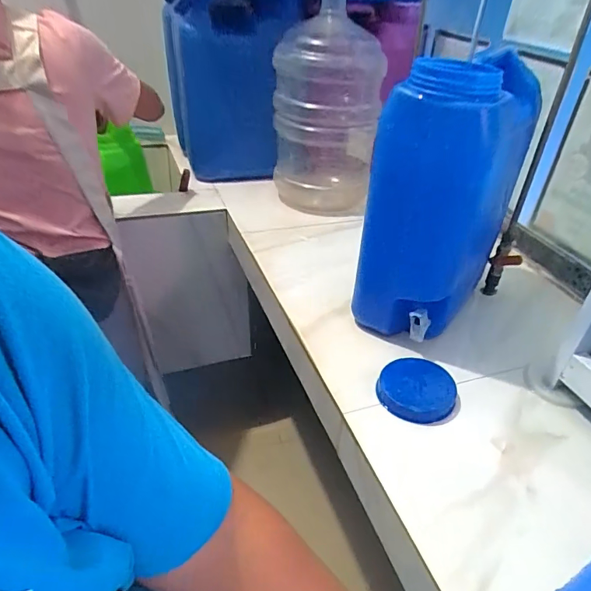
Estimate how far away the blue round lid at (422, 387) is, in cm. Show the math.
Opposite edges: (375, 391), (457, 391)
Real span: about 12.7 cm
Apparent span = 457 - 375 = 82 px
Focal length: about 450 px
Distance from the camera = focal length * real span / apparent span = 450 * 12.7 / 82 = 69.7 cm
